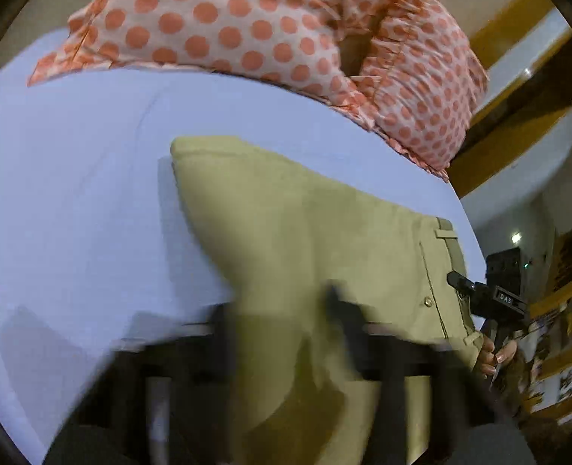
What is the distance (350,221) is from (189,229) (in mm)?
131

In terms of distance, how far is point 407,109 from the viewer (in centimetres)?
35.8

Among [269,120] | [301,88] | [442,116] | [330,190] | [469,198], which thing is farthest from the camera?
[469,198]

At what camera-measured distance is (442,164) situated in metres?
0.50

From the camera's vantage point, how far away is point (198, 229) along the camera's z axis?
0.419 ft

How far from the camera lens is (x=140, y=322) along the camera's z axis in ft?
0.30

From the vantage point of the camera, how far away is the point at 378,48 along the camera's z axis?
32.5cm

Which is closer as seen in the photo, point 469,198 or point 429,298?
point 429,298

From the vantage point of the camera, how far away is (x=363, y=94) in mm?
382

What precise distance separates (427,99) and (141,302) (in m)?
0.52

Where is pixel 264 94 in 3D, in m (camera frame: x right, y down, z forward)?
(-0.027, -0.166, 0.244)

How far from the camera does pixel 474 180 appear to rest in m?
1.30

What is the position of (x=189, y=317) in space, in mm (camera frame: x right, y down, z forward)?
(-49, 43, 105)

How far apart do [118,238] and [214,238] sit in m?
0.06

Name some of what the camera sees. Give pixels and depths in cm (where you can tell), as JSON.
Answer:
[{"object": "pale blue sheet", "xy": [83, 172]}, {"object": "khaki pants", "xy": [308, 225], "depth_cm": 16.4}, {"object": "small metal stud", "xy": [427, 302], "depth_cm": 19.9}]

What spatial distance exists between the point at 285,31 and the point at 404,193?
29.2 cm

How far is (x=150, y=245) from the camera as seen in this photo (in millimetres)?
110

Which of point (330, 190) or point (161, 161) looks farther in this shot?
point (330, 190)
